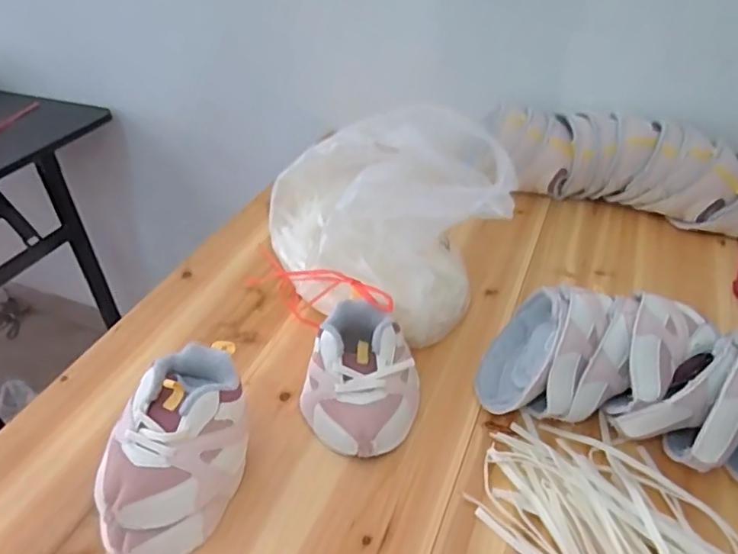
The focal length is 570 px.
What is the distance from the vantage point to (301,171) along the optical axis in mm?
667

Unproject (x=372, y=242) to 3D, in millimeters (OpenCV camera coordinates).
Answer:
(3, -34, 559)

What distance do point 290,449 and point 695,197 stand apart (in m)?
0.557

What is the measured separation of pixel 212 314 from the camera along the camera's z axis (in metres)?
0.616

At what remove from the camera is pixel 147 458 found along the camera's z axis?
1.352 feet

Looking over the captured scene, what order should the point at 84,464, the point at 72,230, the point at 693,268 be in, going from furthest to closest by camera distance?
1. the point at 72,230
2. the point at 693,268
3. the point at 84,464

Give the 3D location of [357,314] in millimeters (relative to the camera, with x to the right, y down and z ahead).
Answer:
(-11, 34, 522)

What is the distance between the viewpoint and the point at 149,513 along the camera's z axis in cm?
40.1

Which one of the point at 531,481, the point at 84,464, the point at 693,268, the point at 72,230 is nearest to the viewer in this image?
the point at 531,481

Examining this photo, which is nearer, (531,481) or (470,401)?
(531,481)

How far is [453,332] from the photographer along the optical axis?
58.0 centimetres

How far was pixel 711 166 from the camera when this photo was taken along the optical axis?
26.11 inches

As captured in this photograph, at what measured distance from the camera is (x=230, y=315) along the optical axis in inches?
24.23

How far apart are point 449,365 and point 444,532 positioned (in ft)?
0.545

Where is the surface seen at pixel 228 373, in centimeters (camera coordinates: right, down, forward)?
(-11.0, 7.6, 44.6)

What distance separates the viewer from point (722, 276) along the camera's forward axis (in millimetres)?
644

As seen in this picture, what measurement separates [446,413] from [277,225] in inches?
12.84

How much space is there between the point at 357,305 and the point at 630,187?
41.9cm

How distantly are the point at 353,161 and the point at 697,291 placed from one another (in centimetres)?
40.6

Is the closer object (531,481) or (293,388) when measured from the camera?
(531,481)

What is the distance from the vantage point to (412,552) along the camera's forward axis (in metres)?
0.408

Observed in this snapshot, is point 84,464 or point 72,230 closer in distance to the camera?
point 84,464

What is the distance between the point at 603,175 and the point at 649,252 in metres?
0.116
